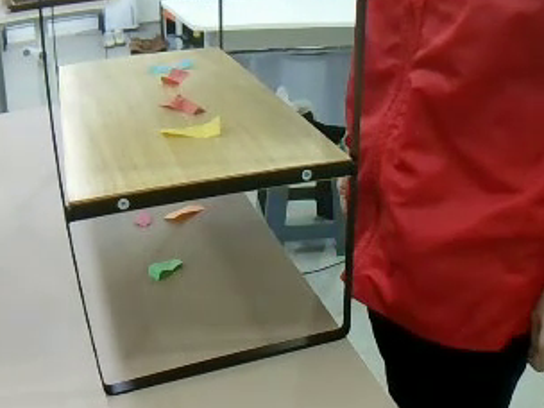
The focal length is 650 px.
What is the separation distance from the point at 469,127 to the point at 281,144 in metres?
0.16

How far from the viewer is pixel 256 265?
662mm

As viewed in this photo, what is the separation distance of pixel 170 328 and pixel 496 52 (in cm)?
36.3

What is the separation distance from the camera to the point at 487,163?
20.49 inches

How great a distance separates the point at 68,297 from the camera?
63.7 centimetres

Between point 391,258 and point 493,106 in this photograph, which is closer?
point 493,106

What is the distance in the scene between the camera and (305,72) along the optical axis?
239.2 centimetres

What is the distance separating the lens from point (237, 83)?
26.96 inches

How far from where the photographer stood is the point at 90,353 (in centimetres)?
55.1

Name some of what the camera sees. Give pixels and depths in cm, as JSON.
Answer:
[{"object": "shelf", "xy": [195, 133], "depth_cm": 53.3}]

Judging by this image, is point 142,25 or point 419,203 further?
point 142,25

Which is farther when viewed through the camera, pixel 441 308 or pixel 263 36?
pixel 263 36

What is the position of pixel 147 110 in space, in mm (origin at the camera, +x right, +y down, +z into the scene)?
(-117, -89, 601)

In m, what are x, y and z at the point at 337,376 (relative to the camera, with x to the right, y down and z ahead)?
(0.050, 0.135, 0.495)

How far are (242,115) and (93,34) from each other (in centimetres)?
377.5

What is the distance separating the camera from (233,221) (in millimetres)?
764

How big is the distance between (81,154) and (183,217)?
0.962 ft

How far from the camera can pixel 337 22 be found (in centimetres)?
161.6
